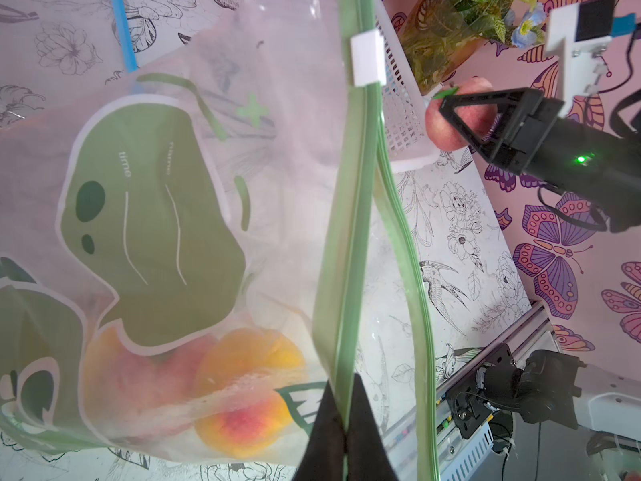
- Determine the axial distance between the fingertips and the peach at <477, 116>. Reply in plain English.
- For the fingertips to be even with the peach at <477, 116>, the arm must advance 23.5 centimeters.
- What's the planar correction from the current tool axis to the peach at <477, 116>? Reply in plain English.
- Before approaching the peach at <477, 116>, the arm must first move 13.4 centimeters to the right and 6.6 centimeters up.
